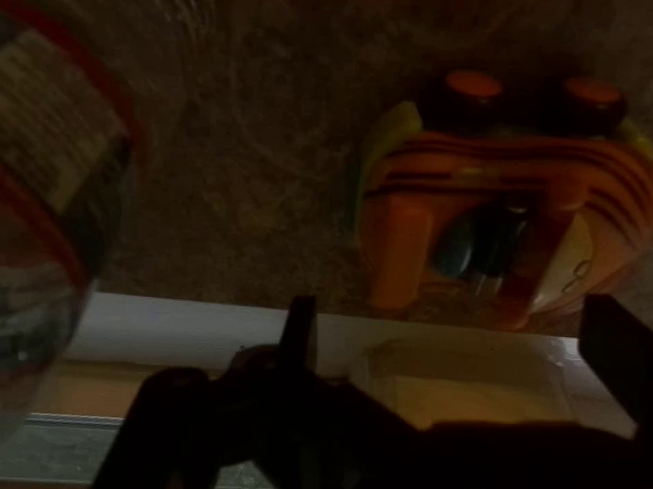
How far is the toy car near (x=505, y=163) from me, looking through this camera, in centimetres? 16.2
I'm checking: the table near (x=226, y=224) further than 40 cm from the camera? No.
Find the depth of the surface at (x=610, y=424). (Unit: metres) 0.423
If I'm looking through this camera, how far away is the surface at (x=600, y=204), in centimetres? 15.9
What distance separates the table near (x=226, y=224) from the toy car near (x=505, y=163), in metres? 0.135
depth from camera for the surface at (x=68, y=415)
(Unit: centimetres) 37.0
